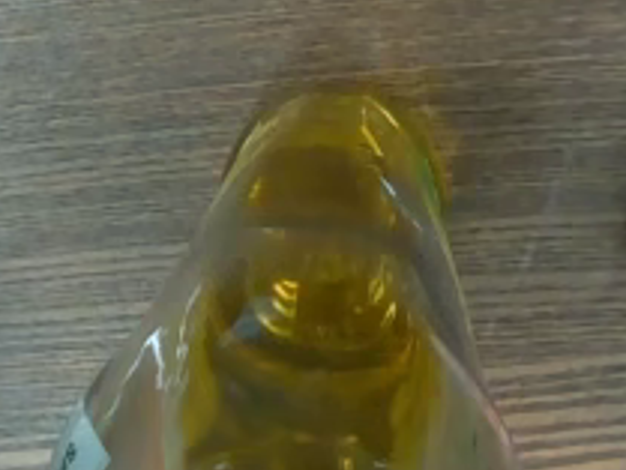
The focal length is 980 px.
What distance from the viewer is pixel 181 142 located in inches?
8.02

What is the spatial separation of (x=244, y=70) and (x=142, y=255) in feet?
0.154

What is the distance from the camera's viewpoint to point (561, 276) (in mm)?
208

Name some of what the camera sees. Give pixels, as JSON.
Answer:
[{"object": "bottle", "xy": [301, 393]}]

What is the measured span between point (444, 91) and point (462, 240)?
0.032 metres

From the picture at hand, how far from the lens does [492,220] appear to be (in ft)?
0.672

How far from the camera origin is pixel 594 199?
202 mm

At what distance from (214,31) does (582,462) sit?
12.3 centimetres

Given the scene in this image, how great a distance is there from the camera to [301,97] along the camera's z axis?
0.198 metres

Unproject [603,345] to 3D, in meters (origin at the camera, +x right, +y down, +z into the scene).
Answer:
(0.061, 0.023, 0.212)

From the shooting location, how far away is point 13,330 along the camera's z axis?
0.220m

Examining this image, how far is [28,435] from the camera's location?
229 mm

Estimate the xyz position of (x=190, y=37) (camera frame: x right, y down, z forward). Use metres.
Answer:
(-0.025, -0.041, 0.197)

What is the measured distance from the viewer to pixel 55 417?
227mm

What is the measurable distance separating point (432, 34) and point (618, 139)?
43 millimetres
